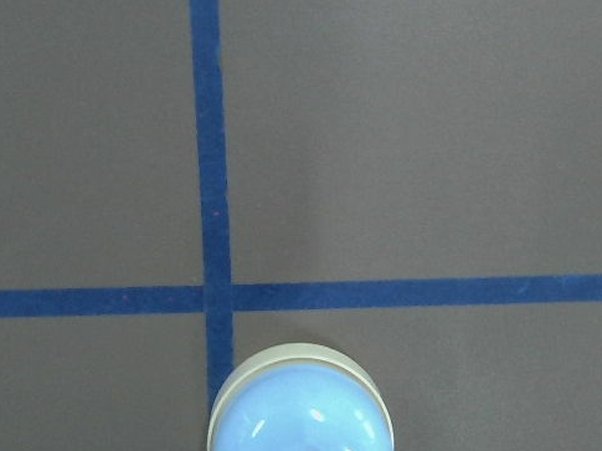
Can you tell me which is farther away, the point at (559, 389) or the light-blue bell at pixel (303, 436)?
The point at (559, 389)

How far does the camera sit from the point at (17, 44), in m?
0.194 meters

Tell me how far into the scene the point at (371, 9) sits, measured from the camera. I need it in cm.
20.2 centimeters

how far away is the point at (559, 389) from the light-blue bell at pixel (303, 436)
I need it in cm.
10.3 centimeters

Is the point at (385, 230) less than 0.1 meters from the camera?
No

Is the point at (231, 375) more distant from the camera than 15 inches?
No

